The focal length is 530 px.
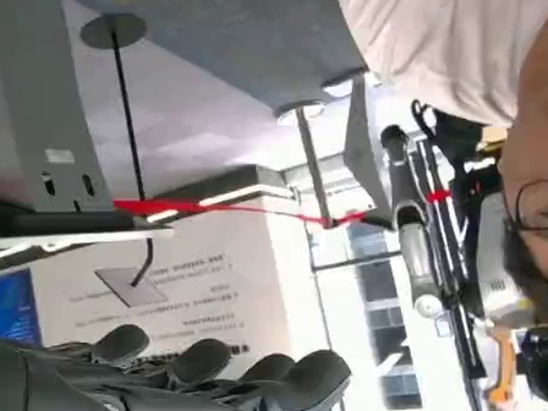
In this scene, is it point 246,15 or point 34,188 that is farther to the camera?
point 246,15

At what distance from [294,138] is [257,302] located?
126.2 centimetres

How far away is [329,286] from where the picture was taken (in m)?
4.70

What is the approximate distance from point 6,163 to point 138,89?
5.624 feet

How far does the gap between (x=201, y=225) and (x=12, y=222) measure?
11.639ft

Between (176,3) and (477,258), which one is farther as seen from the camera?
(176,3)

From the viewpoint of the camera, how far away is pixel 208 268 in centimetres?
428.6

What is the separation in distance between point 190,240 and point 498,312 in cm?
324.7

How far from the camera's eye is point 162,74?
2.49m

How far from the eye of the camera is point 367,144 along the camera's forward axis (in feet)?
9.69

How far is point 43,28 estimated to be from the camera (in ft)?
3.46

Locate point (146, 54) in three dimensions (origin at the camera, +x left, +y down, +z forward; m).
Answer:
(0.558, -0.654, 2.279)

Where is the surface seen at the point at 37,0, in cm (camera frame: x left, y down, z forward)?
(49.2, -42.9, 106.2)

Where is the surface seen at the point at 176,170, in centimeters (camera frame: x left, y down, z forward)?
(75.9, -26.8, 404.9)

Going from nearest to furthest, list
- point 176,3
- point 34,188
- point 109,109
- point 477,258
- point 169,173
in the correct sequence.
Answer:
point 34,188 < point 477,258 < point 176,3 < point 109,109 < point 169,173

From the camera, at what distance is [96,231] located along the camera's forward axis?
0.95 m

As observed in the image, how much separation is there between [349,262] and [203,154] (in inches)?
65.26

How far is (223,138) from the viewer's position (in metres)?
3.59

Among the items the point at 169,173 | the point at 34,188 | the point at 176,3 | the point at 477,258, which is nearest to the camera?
the point at 34,188

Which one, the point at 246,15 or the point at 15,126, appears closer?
the point at 15,126

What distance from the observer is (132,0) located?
1900 mm

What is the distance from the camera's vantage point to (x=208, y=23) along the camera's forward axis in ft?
7.18

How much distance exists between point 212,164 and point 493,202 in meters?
2.84
